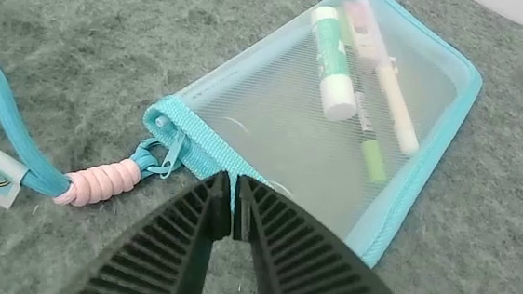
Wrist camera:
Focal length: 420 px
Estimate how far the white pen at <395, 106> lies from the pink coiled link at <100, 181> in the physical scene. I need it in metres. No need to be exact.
about 0.21 metres
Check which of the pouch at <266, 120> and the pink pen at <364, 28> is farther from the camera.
the pink pen
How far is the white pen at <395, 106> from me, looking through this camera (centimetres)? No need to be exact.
about 31 centimetres
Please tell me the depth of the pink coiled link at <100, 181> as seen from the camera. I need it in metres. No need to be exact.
about 0.20 metres
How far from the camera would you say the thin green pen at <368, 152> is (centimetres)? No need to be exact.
about 28 centimetres
